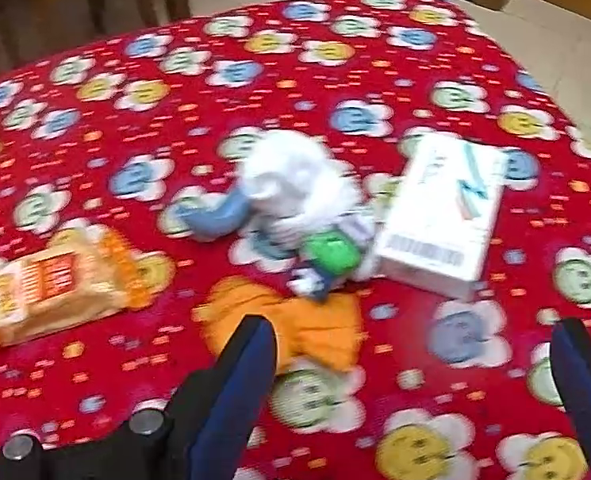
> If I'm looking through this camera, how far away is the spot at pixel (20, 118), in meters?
0.351 m.
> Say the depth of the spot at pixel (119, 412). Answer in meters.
Roughly 0.204 m.
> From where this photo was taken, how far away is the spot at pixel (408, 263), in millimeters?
Depth: 215 mm.
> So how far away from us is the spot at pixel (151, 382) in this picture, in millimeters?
211 mm or so.
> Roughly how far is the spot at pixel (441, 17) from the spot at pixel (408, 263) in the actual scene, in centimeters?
28.2 cm or so.
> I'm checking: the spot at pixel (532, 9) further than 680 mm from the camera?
yes
